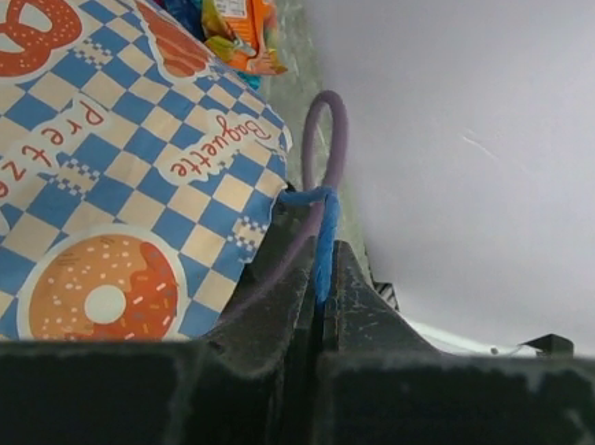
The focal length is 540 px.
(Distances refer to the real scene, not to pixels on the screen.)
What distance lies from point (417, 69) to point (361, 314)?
0.75m

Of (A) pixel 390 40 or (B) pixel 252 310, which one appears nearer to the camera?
(B) pixel 252 310

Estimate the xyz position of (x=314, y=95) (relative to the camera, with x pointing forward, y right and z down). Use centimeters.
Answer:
(79.7, 2.7, -19.1)

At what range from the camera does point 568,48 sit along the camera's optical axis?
0.66 meters

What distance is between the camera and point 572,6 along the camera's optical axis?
632 millimetres

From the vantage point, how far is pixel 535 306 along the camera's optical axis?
0.85m

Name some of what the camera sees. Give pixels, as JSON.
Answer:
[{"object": "blue cord", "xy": [307, 200]}]

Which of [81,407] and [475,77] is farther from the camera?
[475,77]

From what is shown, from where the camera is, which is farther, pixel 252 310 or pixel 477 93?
pixel 477 93

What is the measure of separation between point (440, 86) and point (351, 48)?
0.505 feet

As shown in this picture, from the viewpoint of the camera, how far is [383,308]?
94 mm

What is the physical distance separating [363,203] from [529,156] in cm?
29.4

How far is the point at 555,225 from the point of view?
30.32 inches

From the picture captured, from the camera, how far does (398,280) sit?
966 mm

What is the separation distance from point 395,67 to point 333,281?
29.12 inches

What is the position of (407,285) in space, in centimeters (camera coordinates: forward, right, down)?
(96.1, 20.0, 11.3)

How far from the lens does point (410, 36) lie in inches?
29.91

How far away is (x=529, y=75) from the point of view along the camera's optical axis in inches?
27.40
